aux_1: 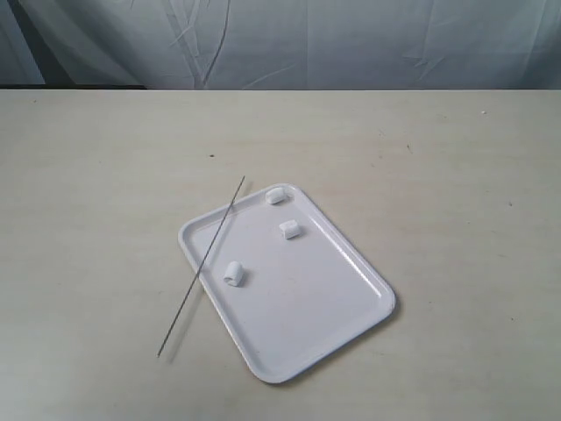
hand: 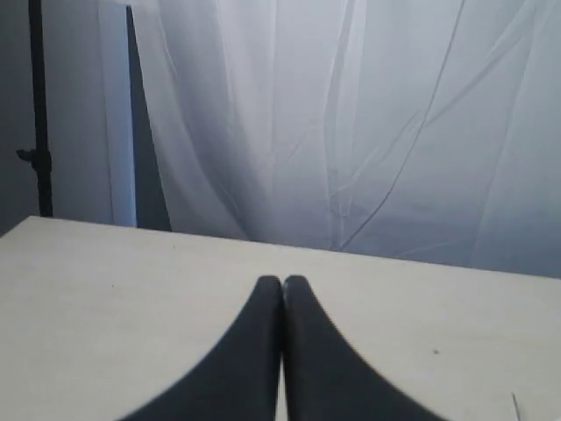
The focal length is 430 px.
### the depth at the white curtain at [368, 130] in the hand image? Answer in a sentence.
That's 87.6 cm.

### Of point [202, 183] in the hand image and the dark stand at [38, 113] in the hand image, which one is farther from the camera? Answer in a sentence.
Point [202, 183] in the hand image lies farther out.

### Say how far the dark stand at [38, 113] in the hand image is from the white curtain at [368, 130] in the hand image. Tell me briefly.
About 61.4 cm, straight-line.

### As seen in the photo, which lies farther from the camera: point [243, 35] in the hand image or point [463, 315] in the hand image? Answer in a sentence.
Point [243, 35] in the hand image is farther.

